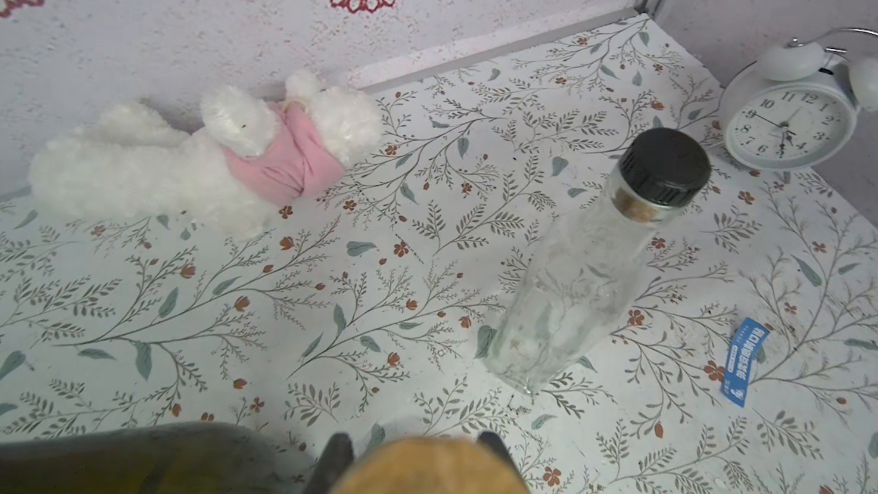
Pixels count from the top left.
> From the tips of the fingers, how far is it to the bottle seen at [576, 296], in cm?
About 14.9cm straight-line.
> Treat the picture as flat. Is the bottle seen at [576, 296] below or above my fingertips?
The bottle seen at [576, 296] appears above the fingertips in the picture.
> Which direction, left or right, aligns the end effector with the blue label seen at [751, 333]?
From what I can see, right.
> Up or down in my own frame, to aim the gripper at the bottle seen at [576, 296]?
You'd move down.
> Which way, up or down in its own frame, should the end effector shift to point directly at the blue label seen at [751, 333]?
Shift down.
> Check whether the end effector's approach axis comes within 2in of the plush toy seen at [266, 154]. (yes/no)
no
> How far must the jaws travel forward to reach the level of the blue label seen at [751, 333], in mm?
229mm.
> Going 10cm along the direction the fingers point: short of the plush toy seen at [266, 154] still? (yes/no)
yes
